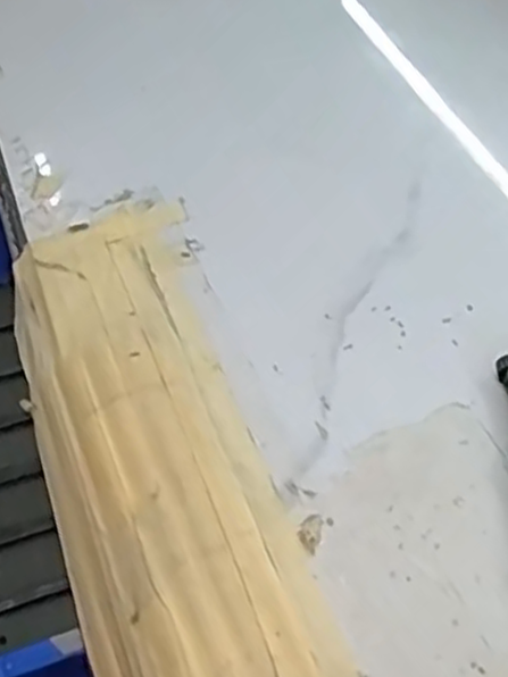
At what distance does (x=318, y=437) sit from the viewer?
1.031 ft

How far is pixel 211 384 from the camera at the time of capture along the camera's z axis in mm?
329

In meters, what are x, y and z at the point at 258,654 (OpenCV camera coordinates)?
(0.001, 0.100, 0.257)

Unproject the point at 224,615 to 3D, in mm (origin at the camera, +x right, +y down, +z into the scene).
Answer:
(-10, 91, 265)

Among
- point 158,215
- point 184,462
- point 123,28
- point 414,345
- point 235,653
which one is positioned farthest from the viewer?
point 123,28

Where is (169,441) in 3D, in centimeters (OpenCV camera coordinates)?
(-3.2, 3.9, 30.6)

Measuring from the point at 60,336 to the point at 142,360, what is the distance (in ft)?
0.139

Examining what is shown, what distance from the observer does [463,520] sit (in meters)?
0.290

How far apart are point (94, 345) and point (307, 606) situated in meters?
0.138

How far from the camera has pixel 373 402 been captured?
12.70 inches

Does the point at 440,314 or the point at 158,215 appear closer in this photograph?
the point at 440,314

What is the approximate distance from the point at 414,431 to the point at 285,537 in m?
0.067

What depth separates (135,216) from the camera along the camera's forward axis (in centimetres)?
39.2

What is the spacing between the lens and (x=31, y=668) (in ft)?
1.426

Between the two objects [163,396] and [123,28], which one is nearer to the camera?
[163,396]

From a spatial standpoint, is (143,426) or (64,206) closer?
(143,426)

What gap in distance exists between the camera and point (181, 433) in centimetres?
30.8

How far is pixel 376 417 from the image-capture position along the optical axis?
318 millimetres

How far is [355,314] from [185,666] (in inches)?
6.39

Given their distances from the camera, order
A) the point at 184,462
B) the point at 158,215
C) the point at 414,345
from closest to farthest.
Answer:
the point at 184,462
the point at 414,345
the point at 158,215

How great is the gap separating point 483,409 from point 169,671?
154 millimetres

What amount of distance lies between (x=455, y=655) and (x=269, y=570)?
66mm

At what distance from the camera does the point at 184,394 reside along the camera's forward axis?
0.322 meters
